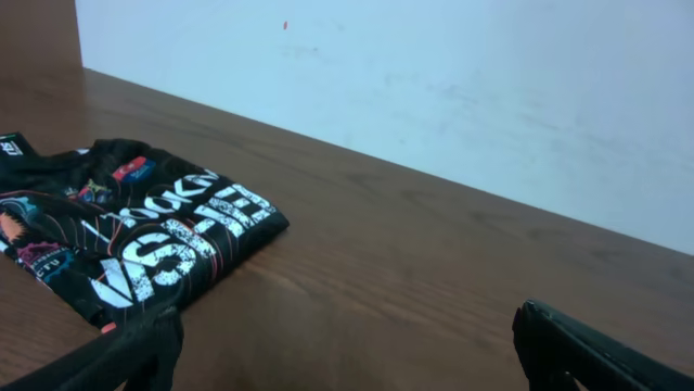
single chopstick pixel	No single chopstick in view
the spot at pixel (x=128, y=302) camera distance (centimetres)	24.4
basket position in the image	Not in this picture
